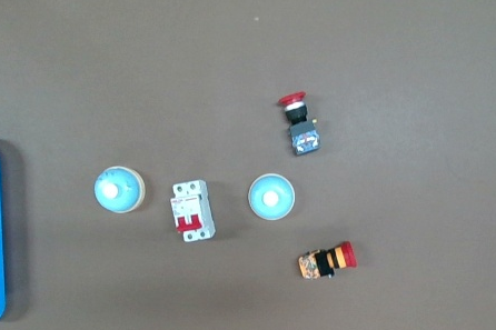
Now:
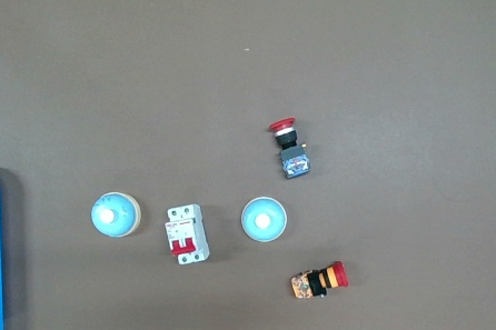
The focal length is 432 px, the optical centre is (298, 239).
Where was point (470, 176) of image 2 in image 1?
[485, 156]
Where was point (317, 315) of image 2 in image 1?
[324, 295]
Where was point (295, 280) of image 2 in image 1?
[302, 260]
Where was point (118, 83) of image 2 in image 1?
[122, 53]
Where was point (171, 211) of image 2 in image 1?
[177, 187]
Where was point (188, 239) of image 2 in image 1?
[194, 216]
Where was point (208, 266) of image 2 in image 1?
[214, 244]
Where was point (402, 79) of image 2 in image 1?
[417, 53]
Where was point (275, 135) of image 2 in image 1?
[284, 109]
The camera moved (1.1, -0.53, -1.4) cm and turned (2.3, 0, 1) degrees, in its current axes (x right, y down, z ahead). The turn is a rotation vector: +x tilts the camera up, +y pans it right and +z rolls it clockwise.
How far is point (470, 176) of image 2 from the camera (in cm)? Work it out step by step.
In image 1: (485, 156)
Lens distortion: small
Without the rotation = (485, 156) rotated by (-2.3, 0, -1) degrees = (482, 171)
Parallax in x = 482 - 470 = 12 px
Pixels from centre = 482 - 298 = 184 px
Depth = (focal length × move right - pixels from centre × move ahead) / parallax = (432 × 1.1 - 184 × (-1.4)) / 12 = (475.2 - (-257.6)) / 12 = 732.8 / 12 = 61.1 cm
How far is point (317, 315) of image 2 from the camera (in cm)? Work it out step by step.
In image 1: (324, 295)
Lens distortion: small
Without the rotation = (324, 295) rotated by (-2.3, 0, -1) degrees = (325, 312)
Parallax in x = 325 - 317 = 8 px, too small to triangulate
Estimated depth ≈ 64.1 cm
